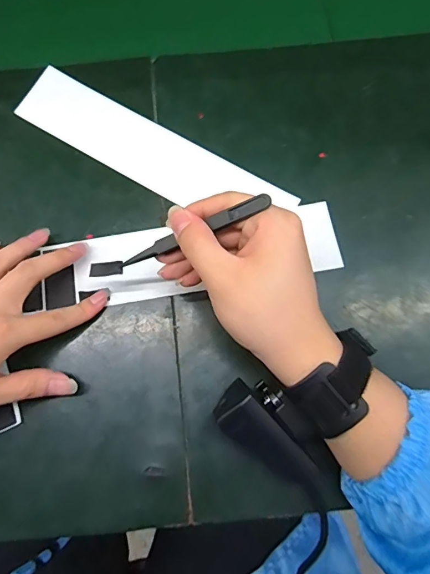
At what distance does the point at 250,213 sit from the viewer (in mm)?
253

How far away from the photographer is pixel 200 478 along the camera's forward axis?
12.18 inches

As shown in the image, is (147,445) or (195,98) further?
(195,98)

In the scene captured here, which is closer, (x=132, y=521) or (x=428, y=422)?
(x=428, y=422)

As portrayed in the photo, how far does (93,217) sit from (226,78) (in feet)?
0.59

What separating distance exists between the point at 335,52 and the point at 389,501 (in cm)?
36.3

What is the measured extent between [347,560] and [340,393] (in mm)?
368

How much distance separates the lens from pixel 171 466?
0.31 metres

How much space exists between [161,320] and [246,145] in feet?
0.56

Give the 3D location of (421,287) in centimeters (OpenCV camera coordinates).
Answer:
(16.2, -0.2, 34.1)

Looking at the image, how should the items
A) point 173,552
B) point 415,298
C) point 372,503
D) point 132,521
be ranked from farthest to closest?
point 173,552
point 415,298
point 132,521
point 372,503

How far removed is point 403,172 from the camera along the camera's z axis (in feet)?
1.17

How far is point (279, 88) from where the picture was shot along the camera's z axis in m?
0.37

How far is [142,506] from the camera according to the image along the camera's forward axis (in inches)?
11.99

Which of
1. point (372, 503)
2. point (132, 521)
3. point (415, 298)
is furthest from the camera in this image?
point (415, 298)

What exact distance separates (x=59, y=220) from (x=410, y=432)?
292mm

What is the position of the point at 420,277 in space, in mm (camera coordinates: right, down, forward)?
(162, -11, 343)

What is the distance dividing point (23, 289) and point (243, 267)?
16.2cm

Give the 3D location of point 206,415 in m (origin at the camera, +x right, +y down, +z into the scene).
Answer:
(-0.007, 0.089, 0.314)

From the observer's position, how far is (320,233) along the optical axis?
1.128ft

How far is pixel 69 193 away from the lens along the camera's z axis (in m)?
0.35

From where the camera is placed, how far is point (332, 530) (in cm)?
51.9

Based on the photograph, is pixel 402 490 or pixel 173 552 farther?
pixel 173 552
